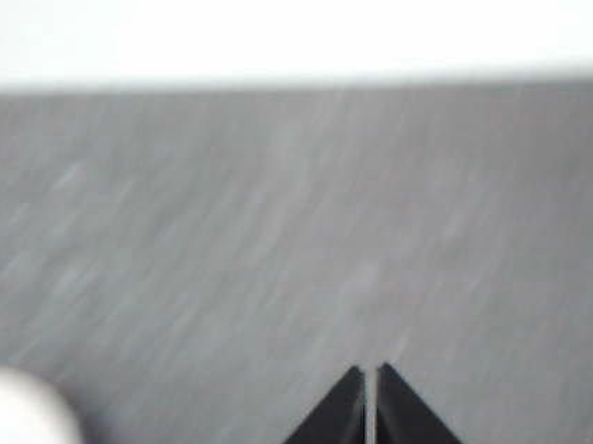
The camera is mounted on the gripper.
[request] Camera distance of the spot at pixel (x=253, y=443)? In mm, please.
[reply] 389 millimetres
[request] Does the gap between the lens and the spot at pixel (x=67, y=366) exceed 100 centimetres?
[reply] no
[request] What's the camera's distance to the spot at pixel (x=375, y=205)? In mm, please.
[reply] 571 millimetres
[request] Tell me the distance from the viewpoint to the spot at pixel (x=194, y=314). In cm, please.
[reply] 49.4 centimetres
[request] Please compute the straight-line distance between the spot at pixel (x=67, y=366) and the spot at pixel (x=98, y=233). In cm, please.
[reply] 16.1 centimetres
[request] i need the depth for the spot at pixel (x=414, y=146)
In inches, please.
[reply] 25.2 inches
